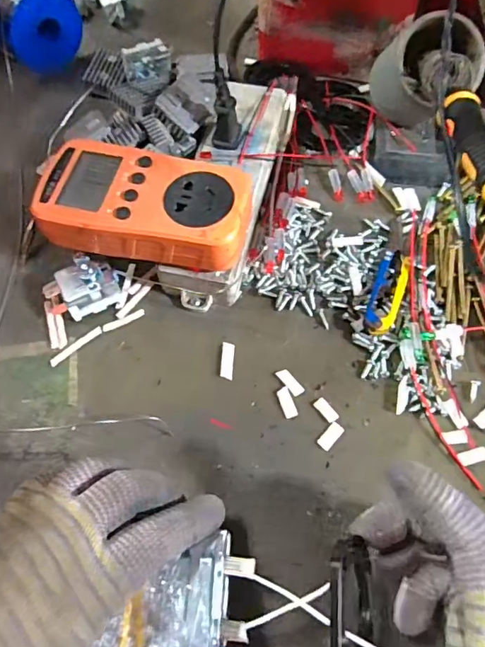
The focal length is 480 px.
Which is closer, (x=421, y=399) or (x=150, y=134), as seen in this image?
(x=421, y=399)

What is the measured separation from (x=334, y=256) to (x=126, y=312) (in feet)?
0.50

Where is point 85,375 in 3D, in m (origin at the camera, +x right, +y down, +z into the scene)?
(-0.101, 0.033, 0.310)

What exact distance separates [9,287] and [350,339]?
0.777 ft

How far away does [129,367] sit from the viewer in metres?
0.31

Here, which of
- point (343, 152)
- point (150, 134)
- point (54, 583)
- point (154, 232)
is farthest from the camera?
point (343, 152)

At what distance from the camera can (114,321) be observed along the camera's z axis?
32.6cm

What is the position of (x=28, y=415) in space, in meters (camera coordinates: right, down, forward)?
(-0.131, 0.056, 0.294)

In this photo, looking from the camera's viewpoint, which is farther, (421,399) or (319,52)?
(319,52)

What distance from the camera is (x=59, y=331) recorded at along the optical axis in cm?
31.9

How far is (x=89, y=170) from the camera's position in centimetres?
29.9

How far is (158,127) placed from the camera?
34.0cm

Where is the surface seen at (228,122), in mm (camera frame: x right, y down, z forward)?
(-10, -140, 335)

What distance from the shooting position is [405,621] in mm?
235

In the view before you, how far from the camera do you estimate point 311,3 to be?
0.38 metres

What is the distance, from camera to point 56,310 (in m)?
0.32

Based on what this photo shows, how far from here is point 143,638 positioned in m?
0.22

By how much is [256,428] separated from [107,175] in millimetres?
180

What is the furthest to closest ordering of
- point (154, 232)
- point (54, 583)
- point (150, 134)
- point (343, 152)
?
point (343, 152) → point (150, 134) → point (154, 232) → point (54, 583)

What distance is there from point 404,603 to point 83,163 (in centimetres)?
30.4

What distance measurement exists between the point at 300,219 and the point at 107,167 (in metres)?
0.14

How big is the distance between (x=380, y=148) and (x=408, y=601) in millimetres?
312

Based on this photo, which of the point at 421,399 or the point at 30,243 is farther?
the point at 30,243
